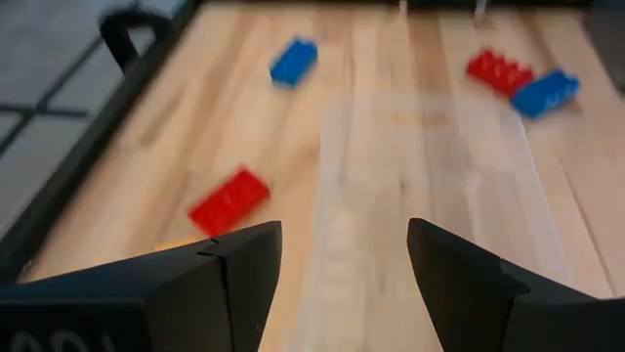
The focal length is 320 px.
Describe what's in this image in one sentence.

A black two-fingered gripper is open above a wooden surface with a few red and blue toy bricks and a clear, translucent rectangle on it.

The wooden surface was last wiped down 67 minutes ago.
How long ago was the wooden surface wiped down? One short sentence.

It was wiped down 67 minutes ago.

What's the along-axis gap between the gripper tips and the red block near column 229, row 199, in millimetres?

about 145 millimetres

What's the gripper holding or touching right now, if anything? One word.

Nothing

